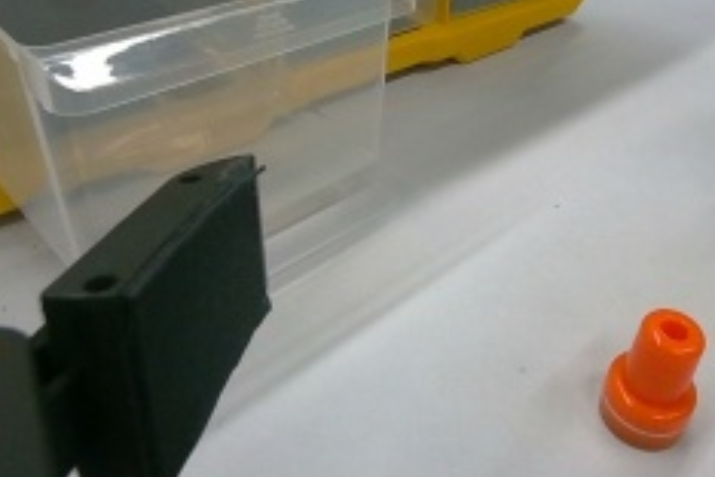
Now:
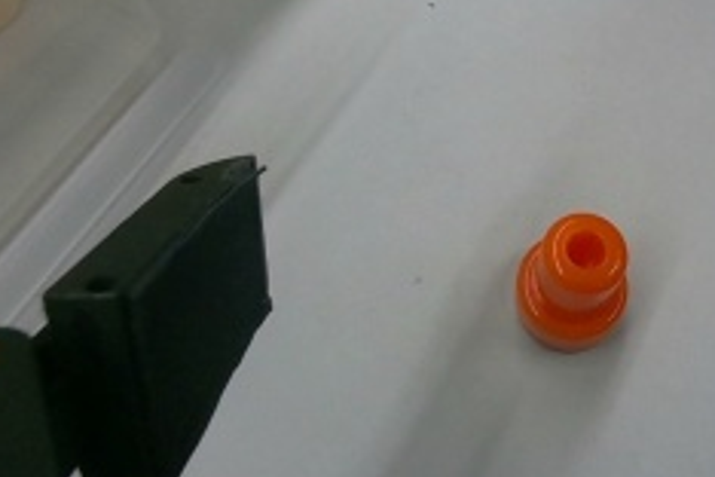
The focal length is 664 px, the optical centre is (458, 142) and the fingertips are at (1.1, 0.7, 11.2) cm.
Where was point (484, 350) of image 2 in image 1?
[572, 433]
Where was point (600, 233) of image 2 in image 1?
[684, 322]
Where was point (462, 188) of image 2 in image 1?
[564, 319]
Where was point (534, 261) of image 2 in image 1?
[625, 359]
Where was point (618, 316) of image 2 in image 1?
[689, 419]
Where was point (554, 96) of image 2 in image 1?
[641, 278]
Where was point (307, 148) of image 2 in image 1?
[449, 266]
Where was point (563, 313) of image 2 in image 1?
[645, 402]
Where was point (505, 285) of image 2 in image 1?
[592, 391]
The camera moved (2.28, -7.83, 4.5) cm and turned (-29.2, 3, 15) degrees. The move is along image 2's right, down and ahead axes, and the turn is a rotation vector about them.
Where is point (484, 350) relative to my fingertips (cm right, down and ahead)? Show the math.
Match in image 1: (572, 433)
Lens distortion: small
With the camera's turn undone = (572, 433) rotated by (29.2, -3, -15) degrees = (552, 49)
Parallax in y = 49 - 350 = -301 px
Pixels from centre = 49 - 142 = -93 px
Depth = (focal length · move down - pixels from centre · move ahead) / parallax = (664 · (-7.83) - (-93) · 4.5) / (-301) = (-5199.12 - (-418.5)) / (-301) = -4780.62 / (-301) = 15.9 cm
Right of the camera = (x - centre x) · depth / focal length = (484 - 458) · 15.9 / 664 = 0.6 cm
Down from the camera = (y - centre y) · depth / focal length = (350 - 142) · 15.9 / 664 = 5.0 cm
Offset = (right, down, depth) - fingertips = (0.6, 5.0, 15.9) - (1.1, 0.7, 11.2) = (-0.5, 4.3, 4.7) cm
Would closing now pinch that exact spot? no
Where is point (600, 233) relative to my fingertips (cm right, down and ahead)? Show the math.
Match in image 1: (684, 322)
Lens distortion: small
With the camera's turn undone = (684, 322) rotated by (29.2, -3, -15) degrees = (643, -81)
Parallax in y = -81 - 233 = -314 px
Pixels from centre = -81 - 142 = -223 px
Depth = (focal length · move down - pixels from centre · move ahead) / parallax = (664 · (-7.83) - (-223) · 4.5) / (-314) = (-5199.12 - (-1003.5)) / (-314) = -4195.62 / (-314) = 13.4 cm
Right of the camera = (x - centre x) · depth / focal length = (600 - 458) · 13.4 / 664 = 2.9 cm
Down from the camera = (y - centre y) · depth / focal length = (233 - 142) · 13.4 / 664 = 1.8 cm
Offset = (right, down, depth) - fingertips = (2.9, 1.8, 13.4) - (1.1, 0.7, 11.2) = (1.8, 1.1, 2.2) cm
Would closing now pinch that exact spot? no
